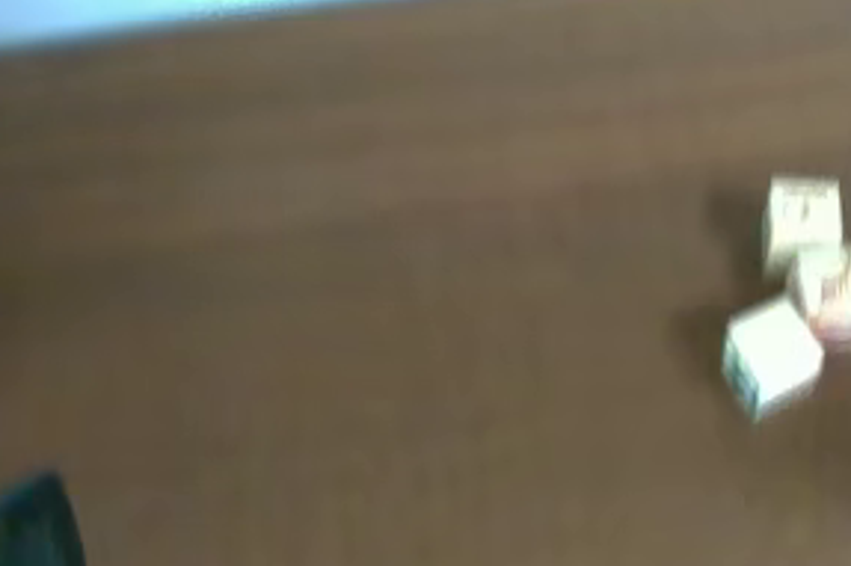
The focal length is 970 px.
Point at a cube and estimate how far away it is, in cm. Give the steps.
Position in the image: (775, 354)
Endpoints: (744, 312), (793, 397)
Span in the image = √((793 − 744)² + (397 − 312)²) = 98 px
Physical span ≈ 4.1 cm
Depth = focal length × physical span ÷ span in the image = 970 × 4.1 ÷ 98 = 40.6 cm
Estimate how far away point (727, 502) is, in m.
0.388
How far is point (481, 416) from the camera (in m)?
0.411
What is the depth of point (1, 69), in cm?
52.7
